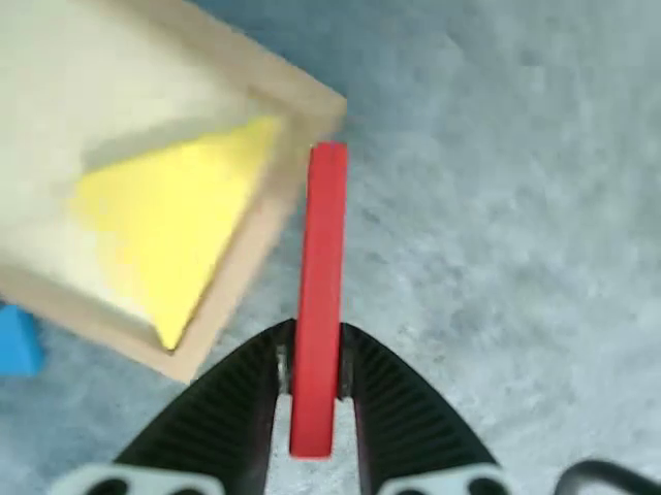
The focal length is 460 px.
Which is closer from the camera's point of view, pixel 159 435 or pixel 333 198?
pixel 159 435

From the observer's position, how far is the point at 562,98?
14.0cm

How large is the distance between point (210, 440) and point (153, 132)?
0.326 ft

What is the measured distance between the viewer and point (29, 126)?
145 mm

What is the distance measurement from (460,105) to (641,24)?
0.054 m

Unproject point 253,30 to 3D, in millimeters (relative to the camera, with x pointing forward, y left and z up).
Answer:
(134, 25, 62)

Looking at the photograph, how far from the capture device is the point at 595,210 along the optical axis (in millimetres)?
154

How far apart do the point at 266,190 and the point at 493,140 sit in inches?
2.84

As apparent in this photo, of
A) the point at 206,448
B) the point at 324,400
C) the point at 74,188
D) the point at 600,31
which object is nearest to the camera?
the point at 206,448

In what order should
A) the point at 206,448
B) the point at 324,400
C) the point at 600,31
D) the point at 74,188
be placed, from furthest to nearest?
the point at 74,188, the point at 600,31, the point at 324,400, the point at 206,448

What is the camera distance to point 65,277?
0.166m

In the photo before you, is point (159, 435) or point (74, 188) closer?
point (159, 435)

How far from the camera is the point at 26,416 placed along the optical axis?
0.646 ft

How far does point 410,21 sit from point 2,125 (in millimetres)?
128

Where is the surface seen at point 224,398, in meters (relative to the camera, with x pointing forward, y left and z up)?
(0.092, 0.023, -0.030)

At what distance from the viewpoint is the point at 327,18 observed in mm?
132

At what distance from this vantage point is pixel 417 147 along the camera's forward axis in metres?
0.147

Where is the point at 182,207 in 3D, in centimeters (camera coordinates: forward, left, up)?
(14.7, 5.0, 1.3)

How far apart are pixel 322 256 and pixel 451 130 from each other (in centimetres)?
6.5

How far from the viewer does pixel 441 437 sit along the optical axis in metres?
0.086

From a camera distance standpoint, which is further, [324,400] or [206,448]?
[324,400]

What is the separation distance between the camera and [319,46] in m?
0.135
